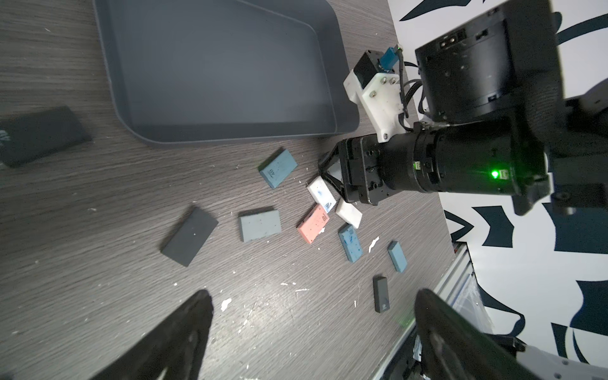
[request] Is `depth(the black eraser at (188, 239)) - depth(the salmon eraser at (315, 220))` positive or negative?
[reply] negative
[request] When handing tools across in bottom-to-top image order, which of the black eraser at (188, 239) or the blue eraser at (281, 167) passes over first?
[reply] the black eraser
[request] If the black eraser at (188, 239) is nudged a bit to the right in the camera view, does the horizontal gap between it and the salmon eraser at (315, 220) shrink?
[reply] yes
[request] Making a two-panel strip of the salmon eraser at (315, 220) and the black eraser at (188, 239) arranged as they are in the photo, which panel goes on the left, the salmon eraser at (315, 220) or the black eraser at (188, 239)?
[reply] the black eraser
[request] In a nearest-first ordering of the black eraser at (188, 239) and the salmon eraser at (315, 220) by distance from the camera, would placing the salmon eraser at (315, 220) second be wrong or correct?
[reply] correct
